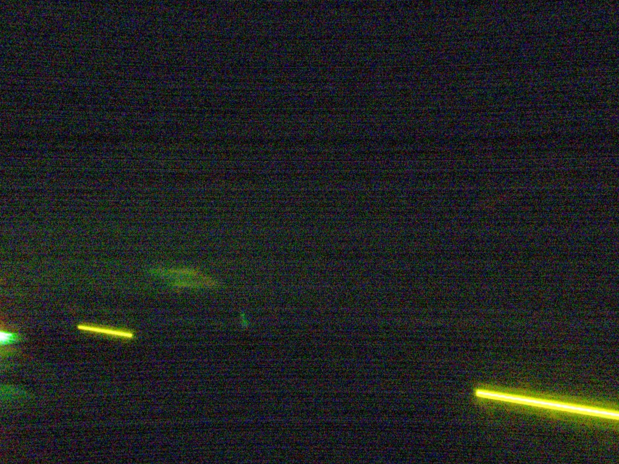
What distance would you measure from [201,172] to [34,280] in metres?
2.02

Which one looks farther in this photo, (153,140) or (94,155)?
(94,155)

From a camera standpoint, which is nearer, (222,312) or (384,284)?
(384,284)

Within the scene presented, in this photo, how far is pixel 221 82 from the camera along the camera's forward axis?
107 inches

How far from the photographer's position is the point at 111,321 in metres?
3.18

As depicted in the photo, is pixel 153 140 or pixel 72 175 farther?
pixel 72 175

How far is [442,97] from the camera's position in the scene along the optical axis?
2.06m

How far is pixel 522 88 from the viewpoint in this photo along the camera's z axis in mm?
1921

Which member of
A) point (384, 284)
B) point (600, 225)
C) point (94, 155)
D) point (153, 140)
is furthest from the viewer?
point (94, 155)

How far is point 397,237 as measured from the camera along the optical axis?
215 cm

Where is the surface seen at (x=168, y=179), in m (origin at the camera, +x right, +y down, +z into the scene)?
(-0.92, -0.33, 2.97)

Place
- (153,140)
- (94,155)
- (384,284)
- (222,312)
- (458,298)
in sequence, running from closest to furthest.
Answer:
(458,298), (384,284), (222,312), (153,140), (94,155)

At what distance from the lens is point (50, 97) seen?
3659 mm

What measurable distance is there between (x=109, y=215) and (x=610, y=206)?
2.96 metres

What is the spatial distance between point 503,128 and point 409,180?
44cm

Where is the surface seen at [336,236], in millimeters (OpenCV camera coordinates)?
(137, 22, 2312)

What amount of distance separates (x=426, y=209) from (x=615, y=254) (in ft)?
2.42

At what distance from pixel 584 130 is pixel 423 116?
0.64 meters

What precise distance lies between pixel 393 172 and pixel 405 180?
7 cm

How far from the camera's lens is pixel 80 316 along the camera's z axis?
131 inches

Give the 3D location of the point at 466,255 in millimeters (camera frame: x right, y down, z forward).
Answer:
(678, 97, 1991)

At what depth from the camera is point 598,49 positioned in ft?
5.83

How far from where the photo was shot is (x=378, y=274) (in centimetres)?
219
